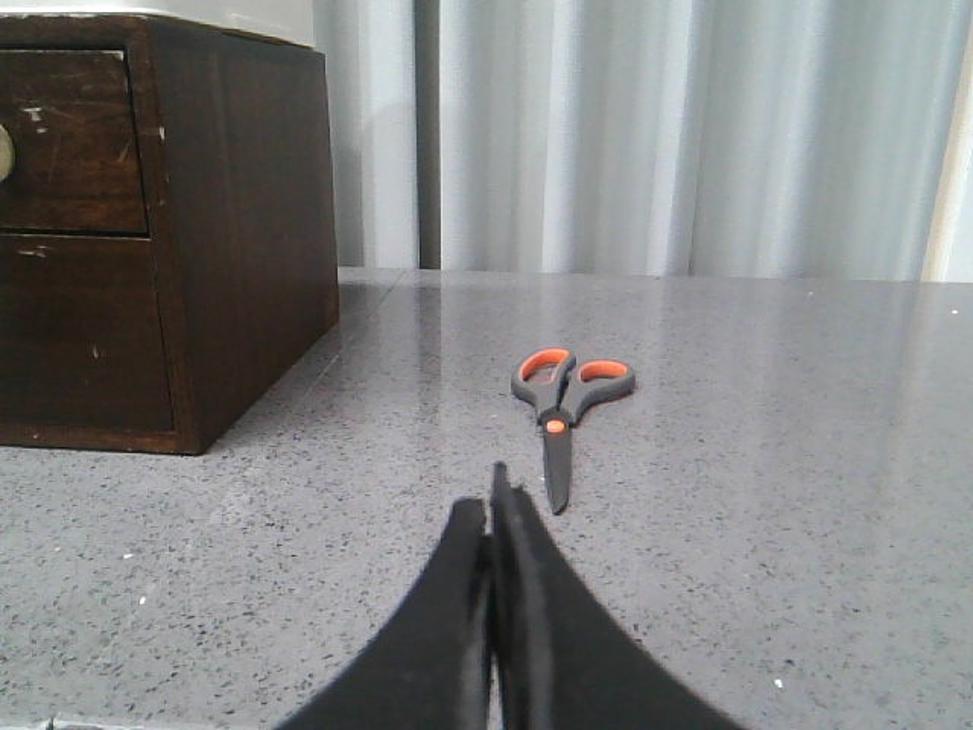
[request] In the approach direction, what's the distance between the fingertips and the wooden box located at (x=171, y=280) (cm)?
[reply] about 24.2 cm
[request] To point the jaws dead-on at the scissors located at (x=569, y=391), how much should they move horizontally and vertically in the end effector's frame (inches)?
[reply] 1.9 in to the right / 4.5 in down
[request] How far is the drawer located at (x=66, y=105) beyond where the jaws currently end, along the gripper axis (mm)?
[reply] about 243 mm
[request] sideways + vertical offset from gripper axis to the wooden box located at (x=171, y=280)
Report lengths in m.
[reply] 0.151 m to the left / 0.024 m down
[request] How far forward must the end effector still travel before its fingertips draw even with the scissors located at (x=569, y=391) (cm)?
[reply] about 32.3 cm
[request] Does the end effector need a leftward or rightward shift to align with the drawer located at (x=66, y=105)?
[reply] left
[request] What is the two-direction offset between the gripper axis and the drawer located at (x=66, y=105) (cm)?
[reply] 18.5 cm to the left / 5.4 cm up
